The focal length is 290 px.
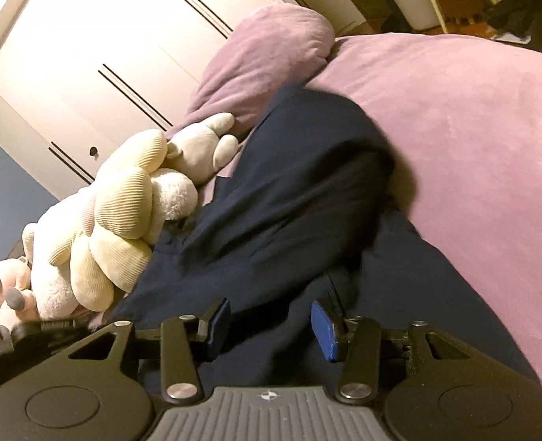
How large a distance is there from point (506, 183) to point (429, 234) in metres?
0.07

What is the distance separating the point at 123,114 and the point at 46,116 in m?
0.76

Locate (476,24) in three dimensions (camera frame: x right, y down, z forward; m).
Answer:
(1.353, -1.317, 1.241)

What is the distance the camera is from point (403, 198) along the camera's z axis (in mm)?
231

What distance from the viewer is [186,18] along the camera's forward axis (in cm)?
161.0

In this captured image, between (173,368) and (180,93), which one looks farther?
(180,93)

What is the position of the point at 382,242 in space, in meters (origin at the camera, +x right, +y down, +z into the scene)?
(0.070, 0.013, 0.176)

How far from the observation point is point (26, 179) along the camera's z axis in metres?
1.95

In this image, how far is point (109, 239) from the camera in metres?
0.59

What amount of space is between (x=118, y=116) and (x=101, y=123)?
16.0 cm

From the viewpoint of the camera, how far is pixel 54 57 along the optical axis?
155.3cm

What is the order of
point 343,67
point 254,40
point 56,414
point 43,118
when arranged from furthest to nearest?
point 43,118 → point 254,40 → point 343,67 → point 56,414

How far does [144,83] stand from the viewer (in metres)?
1.83

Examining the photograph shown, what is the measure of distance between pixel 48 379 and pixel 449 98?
366 mm

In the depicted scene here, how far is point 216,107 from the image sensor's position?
0.73m

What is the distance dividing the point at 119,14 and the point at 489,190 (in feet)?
7.64

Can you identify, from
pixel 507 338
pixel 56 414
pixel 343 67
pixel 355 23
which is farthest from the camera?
pixel 355 23

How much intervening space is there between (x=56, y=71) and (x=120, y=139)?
33.60 inches

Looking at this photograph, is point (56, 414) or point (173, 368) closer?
point (56, 414)

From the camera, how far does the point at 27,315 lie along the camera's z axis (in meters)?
0.79

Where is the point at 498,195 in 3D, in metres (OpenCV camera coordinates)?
(0.159, -0.020, 0.160)

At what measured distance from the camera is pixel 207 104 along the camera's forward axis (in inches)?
30.01

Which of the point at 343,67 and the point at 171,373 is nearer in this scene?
the point at 171,373
